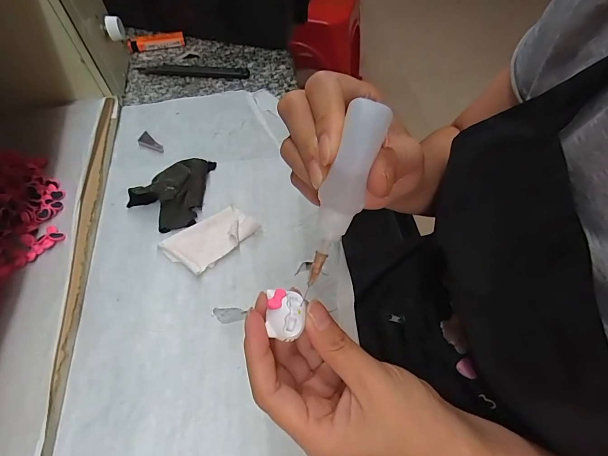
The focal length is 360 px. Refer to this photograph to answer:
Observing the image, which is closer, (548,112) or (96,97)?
(548,112)

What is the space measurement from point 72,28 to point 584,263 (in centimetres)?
47.3

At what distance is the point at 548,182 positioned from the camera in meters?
0.21

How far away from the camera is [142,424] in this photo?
0.25 meters

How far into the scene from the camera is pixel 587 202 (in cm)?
20.0

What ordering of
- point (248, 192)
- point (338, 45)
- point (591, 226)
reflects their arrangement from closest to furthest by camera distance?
point (591, 226) < point (248, 192) < point (338, 45)

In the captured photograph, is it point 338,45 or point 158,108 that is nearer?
point 158,108

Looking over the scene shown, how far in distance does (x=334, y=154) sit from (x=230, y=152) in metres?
0.27

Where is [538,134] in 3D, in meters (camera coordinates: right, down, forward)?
(0.142, -0.057, 0.215)

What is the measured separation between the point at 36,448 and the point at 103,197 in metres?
0.22

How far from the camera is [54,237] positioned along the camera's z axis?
32.0 cm

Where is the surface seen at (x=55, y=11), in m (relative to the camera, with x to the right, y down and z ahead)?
(-0.238, -0.207, 0.341)

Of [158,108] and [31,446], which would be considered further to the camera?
[158,108]

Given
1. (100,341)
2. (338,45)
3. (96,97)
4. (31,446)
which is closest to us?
(31,446)

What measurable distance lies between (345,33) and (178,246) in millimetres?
1153

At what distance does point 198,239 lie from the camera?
33.4 centimetres

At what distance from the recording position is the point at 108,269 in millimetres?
321

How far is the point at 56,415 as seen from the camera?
0.25 m

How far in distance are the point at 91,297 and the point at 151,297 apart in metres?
0.05

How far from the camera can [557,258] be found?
20.5 centimetres

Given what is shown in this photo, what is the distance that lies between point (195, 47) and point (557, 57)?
471mm

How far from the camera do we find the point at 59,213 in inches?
13.27

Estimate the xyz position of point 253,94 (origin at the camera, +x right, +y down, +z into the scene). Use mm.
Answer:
(-66, -174, 463)
